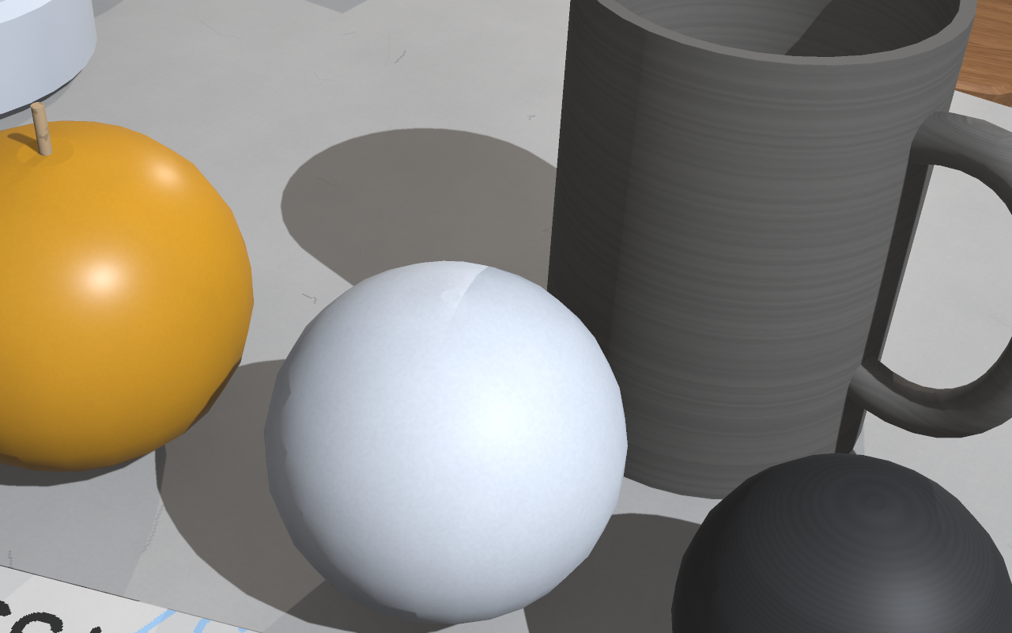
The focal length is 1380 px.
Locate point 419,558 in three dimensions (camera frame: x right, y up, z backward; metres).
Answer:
(-0.014, -0.040, -0.227)

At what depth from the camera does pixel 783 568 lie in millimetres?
211

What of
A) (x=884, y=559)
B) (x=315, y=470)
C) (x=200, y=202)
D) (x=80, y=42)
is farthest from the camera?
(x=80, y=42)

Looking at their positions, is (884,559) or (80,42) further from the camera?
(80,42)

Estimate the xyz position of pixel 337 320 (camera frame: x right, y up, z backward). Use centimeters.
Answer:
(-2.9, -0.1, -23.9)

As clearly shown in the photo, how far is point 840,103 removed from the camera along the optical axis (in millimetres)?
238

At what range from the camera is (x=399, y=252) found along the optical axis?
362 millimetres

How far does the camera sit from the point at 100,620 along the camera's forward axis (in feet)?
0.74

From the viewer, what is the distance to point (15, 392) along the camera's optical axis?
25.3 centimetres

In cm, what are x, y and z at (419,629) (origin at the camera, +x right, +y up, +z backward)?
(-1.6, -6.0, -26.3)

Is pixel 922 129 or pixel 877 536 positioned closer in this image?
pixel 877 536

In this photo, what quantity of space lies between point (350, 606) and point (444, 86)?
0.696 ft

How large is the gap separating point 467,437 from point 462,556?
20mm

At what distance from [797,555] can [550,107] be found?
9.49 inches

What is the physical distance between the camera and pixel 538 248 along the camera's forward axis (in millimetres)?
366

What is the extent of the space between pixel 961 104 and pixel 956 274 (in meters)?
0.10

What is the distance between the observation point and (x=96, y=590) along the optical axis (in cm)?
23.1

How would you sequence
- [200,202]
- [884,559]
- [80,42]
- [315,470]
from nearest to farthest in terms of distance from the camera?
[884,559] < [315,470] < [200,202] < [80,42]

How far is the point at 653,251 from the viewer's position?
263 mm

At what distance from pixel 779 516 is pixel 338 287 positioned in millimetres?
161

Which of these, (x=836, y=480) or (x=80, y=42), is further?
(x=80, y=42)

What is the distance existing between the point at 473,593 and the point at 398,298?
51 millimetres

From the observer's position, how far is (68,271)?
250mm
